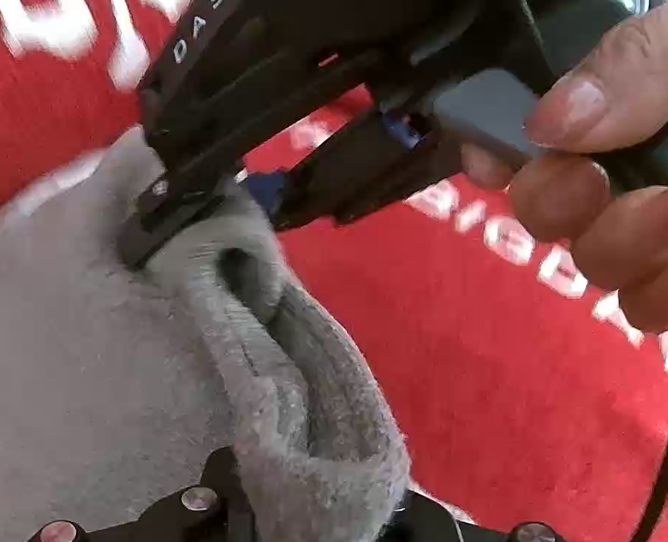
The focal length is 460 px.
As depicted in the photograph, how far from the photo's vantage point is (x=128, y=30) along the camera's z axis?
239 millimetres

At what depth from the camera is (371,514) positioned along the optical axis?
7.5 cm

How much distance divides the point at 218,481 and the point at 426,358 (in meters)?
0.15

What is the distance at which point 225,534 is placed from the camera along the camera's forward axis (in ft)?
0.24

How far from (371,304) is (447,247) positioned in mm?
64

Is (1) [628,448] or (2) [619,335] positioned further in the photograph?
(2) [619,335]

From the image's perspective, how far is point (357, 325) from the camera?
22.4 centimetres

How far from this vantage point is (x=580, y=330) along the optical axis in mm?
232

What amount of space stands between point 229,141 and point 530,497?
189 mm

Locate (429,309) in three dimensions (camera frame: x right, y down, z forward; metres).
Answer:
(0.049, 0.020, 0.234)

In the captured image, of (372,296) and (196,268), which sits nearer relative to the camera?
(196,268)

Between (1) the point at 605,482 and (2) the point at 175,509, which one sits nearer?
(2) the point at 175,509

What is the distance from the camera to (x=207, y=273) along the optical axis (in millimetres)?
125

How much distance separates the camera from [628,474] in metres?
0.18

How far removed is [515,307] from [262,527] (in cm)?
20.0

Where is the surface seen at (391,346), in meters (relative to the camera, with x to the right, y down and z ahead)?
(0.028, 0.036, 0.219)

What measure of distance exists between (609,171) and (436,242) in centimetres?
18.2

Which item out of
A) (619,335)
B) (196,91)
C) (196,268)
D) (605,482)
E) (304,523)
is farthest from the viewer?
(619,335)

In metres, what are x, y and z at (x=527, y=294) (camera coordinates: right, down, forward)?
(0.110, 0.012, 0.245)

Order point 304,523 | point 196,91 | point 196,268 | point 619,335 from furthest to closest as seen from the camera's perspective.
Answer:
point 619,335 → point 196,268 → point 196,91 → point 304,523

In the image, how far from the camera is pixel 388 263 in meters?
0.25

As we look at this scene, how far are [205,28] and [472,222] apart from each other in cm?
21.9

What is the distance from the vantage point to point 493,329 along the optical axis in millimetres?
228
